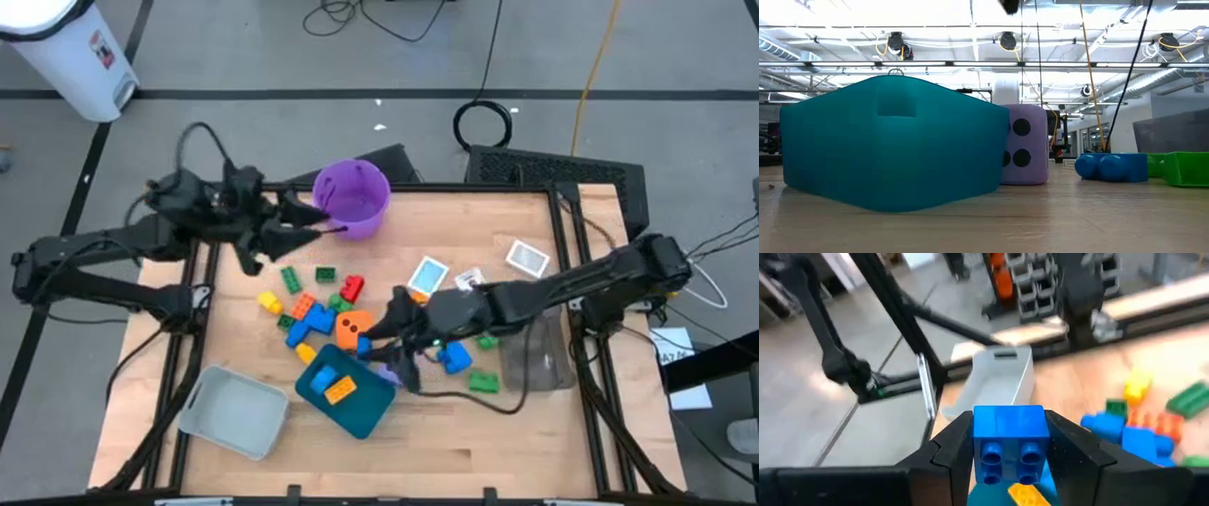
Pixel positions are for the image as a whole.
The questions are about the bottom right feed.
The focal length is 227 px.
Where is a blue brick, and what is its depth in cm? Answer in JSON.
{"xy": [1010, 442], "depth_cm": 8.9}
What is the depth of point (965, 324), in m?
2.835
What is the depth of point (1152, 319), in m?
0.501
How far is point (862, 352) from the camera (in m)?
3.245
